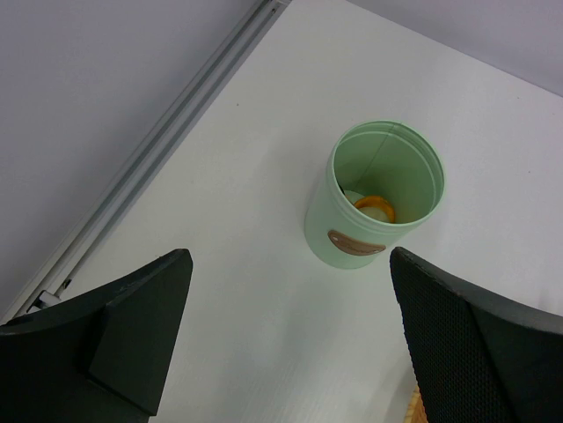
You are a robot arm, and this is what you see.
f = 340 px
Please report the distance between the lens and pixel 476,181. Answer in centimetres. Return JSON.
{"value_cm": 48.7}
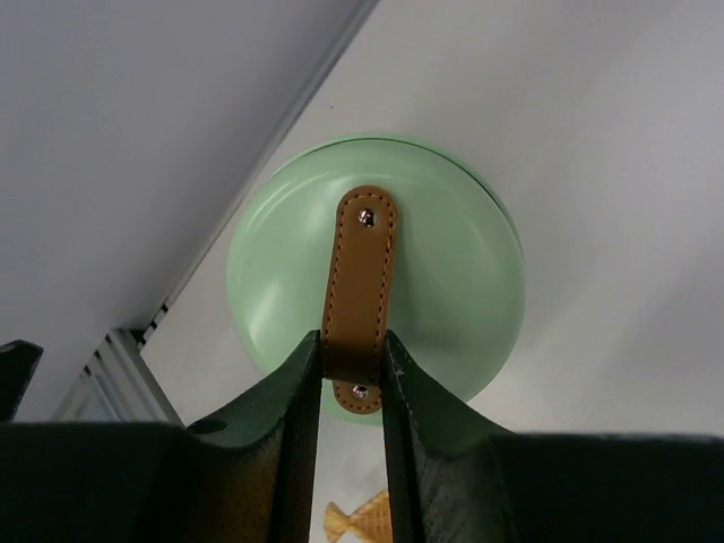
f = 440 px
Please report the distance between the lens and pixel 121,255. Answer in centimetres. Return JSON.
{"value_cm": 56.2}
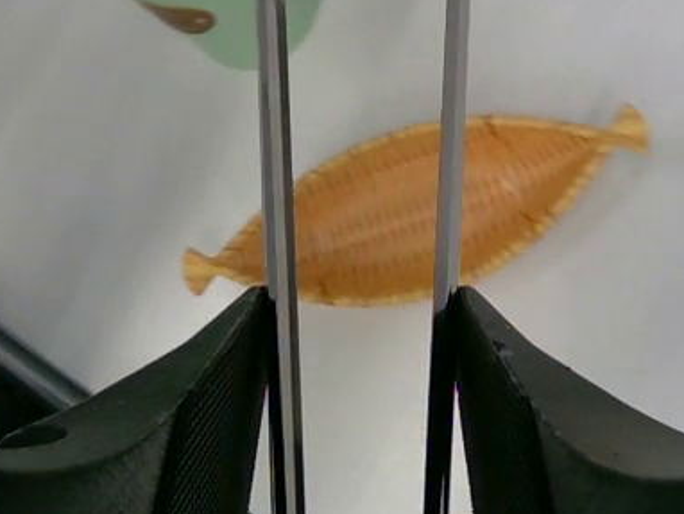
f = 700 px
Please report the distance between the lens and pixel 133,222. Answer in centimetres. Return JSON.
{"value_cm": 52.9}
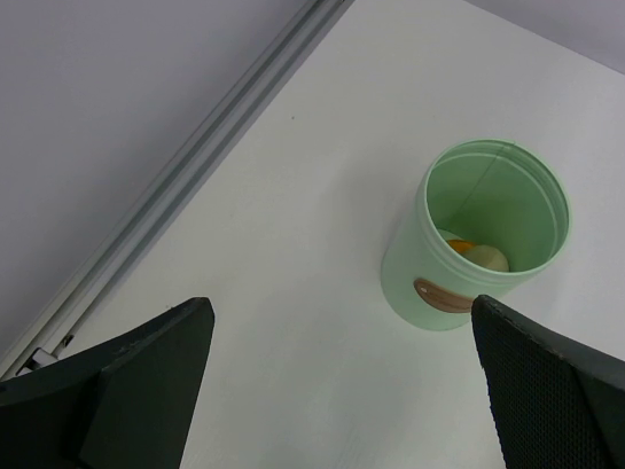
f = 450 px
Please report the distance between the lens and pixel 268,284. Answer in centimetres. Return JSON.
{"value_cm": 42.5}
